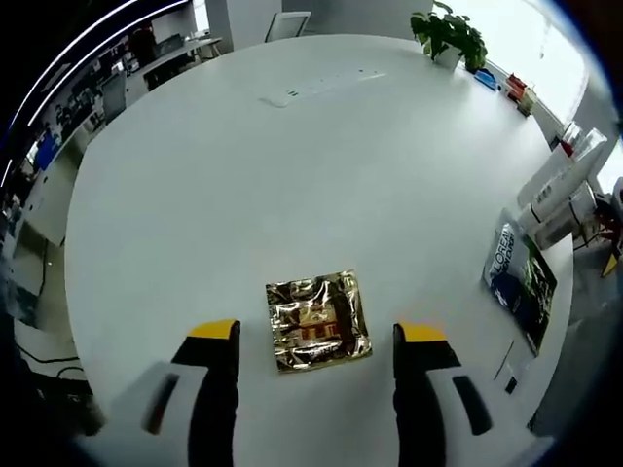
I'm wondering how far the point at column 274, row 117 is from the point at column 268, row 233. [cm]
17.2 centimetres

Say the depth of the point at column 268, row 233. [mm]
161 millimetres

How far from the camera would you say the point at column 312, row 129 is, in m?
0.223 metres

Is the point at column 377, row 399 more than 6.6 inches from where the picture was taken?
no

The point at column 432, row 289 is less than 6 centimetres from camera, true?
no

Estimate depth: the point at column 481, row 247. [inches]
6.1 inches

